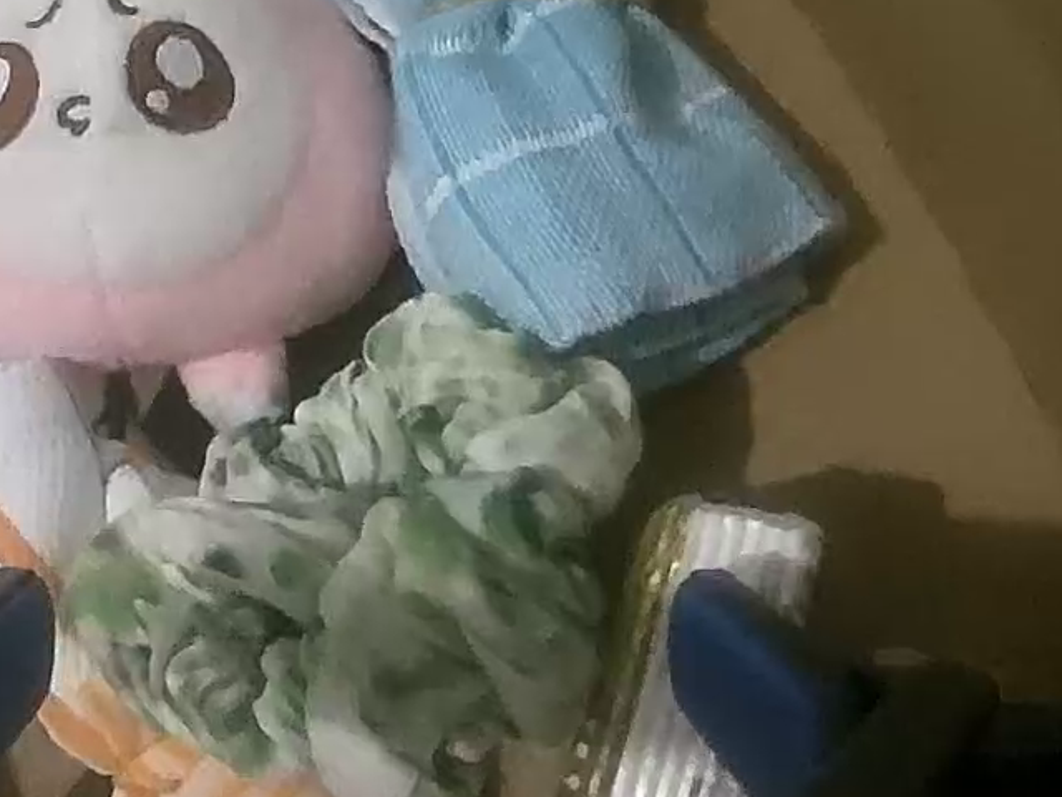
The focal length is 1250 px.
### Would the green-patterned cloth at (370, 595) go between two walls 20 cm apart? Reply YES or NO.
YES

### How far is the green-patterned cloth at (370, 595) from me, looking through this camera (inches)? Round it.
7 in

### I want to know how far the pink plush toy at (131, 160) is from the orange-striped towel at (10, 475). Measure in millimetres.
60 mm

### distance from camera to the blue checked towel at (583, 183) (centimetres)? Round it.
19 cm

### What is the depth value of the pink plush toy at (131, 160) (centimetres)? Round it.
21 cm

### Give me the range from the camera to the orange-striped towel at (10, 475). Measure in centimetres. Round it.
21 cm

